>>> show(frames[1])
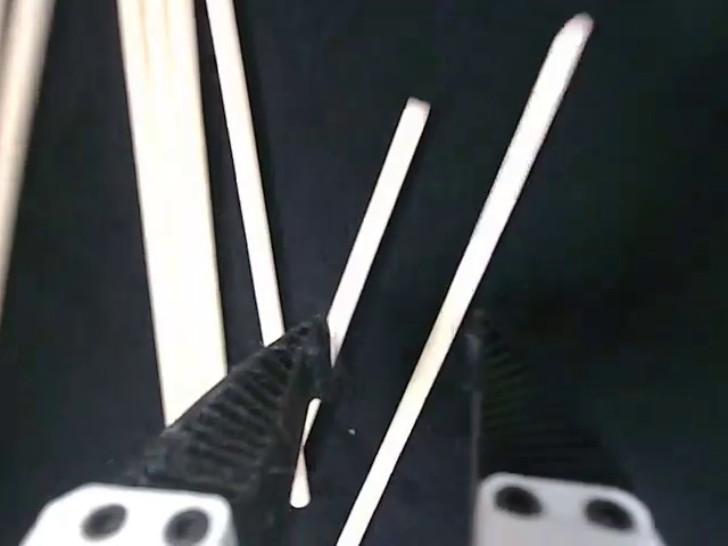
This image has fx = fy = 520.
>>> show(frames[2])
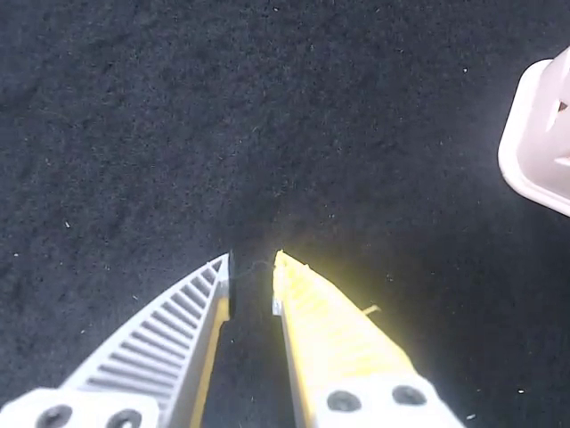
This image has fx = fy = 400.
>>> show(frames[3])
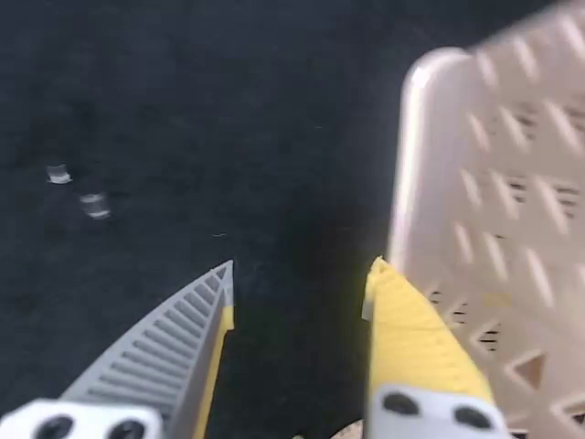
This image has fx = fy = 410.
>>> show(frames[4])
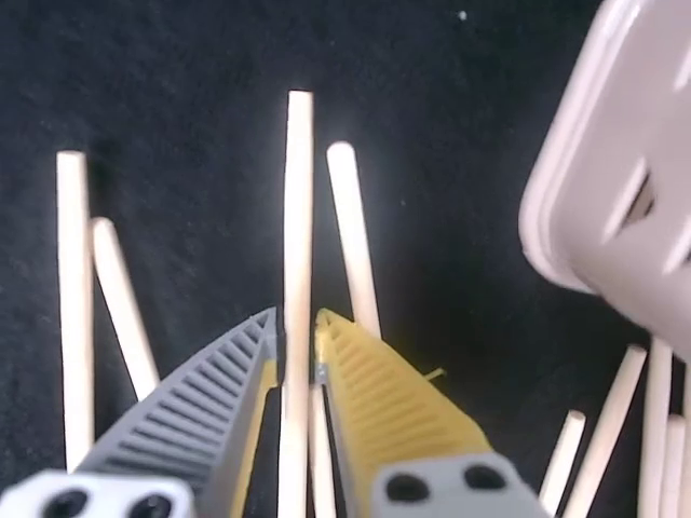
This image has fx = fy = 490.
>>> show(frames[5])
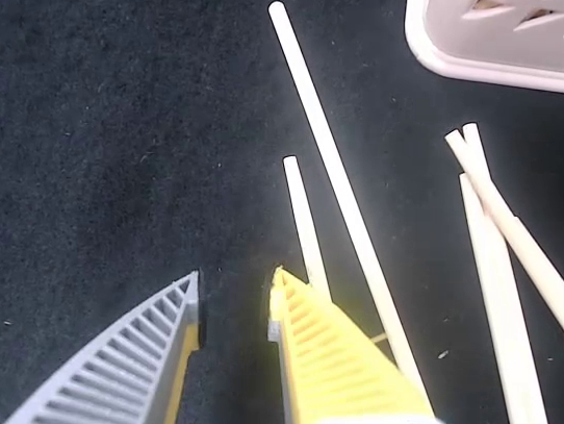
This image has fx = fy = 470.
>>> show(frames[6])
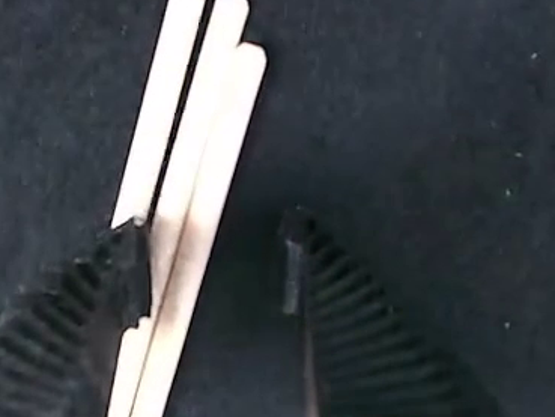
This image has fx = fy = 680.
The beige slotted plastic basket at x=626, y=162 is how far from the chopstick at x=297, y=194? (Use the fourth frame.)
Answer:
Measured in 3D, the distance from the chopstick at x=297, y=194 to the beige slotted plastic basket at x=626, y=162 is 6.0 cm.
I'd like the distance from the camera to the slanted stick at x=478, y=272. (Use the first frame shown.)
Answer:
The camera depth at the slanted stick at x=478, y=272 is 13.5 cm.
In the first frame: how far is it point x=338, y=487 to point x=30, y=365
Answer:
The vector from point x=338, y=487 to point x=30, y=365 has a length of 9.3 cm.
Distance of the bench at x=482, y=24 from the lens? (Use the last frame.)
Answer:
The depth of the bench at x=482, y=24 is 12.1 cm.
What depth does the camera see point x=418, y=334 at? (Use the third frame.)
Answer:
Point x=418, y=334 appears at a camera distance of 10.0 cm.
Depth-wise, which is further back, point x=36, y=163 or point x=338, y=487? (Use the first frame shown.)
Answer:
Between point x=36, y=163 and point x=338, y=487, the object deeper in the scene is point x=338, y=487.
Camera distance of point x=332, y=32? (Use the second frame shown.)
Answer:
Point x=332, y=32 sits 18.9 cm from the camera.
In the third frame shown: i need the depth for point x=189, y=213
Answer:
In camera coordinates, point x=189, y=213 has a depth of 14.6 cm.
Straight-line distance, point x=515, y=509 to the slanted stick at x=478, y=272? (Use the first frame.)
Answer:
Measured in 3D, the distance from point x=515, y=509 to the slanted stick at x=478, y=272 is 7.0 cm.
